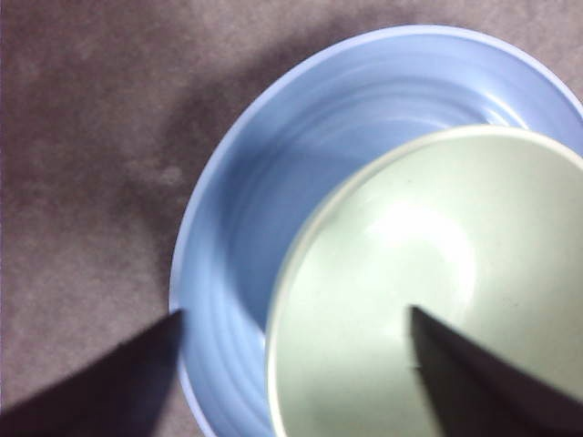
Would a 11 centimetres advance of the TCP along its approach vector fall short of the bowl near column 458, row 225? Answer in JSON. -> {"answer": false}
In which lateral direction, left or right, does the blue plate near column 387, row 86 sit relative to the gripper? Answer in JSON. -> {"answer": "right"}
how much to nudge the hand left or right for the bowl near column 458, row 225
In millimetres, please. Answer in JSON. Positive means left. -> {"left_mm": -66}
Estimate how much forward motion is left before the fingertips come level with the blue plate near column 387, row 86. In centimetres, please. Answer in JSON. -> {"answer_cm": 7.1}
